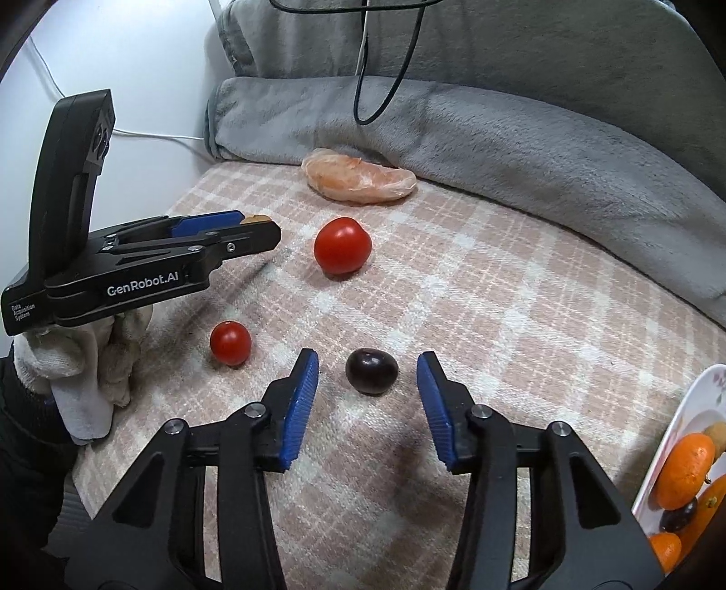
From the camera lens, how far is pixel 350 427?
0.118 meters

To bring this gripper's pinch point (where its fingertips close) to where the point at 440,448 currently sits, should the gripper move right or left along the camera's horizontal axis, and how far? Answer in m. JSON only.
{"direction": "right", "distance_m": 0.022}

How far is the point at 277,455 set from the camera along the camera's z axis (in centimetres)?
6.2

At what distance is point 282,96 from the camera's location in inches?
9.18

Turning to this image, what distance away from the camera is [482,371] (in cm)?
12.1

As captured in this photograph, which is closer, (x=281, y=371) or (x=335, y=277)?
(x=281, y=371)

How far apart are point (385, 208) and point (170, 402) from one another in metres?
0.195

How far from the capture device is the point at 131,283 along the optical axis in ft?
0.272

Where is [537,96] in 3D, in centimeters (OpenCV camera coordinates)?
(12.6, -13.9, 14.0)

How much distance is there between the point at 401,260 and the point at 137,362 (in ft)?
0.671

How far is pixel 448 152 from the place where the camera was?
17.4 cm

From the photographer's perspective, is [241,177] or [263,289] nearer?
[263,289]

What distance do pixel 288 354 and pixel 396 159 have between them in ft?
0.521

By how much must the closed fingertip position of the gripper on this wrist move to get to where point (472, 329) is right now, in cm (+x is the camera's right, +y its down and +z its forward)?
(5.4, -1.5, 0.5)

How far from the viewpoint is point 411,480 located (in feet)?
0.327

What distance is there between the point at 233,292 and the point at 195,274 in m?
0.074

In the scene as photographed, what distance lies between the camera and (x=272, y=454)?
62mm

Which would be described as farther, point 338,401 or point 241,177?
point 241,177

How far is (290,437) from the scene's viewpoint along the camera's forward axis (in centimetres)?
7.2

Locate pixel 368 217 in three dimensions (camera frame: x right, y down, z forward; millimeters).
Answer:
(3, -48, 190)

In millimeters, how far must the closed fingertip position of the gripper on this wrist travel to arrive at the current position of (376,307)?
33

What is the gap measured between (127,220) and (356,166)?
0.285m

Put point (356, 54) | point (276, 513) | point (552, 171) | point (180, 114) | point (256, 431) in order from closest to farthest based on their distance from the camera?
1. point (256, 431)
2. point (276, 513)
3. point (552, 171)
4. point (356, 54)
5. point (180, 114)

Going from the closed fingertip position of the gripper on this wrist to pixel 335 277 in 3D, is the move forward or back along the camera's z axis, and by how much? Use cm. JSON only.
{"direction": "forward", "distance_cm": 3.7}

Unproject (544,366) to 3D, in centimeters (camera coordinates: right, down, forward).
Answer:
(9.0, 4.0, 11.5)

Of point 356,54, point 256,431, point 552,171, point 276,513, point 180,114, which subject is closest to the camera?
point 256,431

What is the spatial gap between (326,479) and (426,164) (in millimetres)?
206
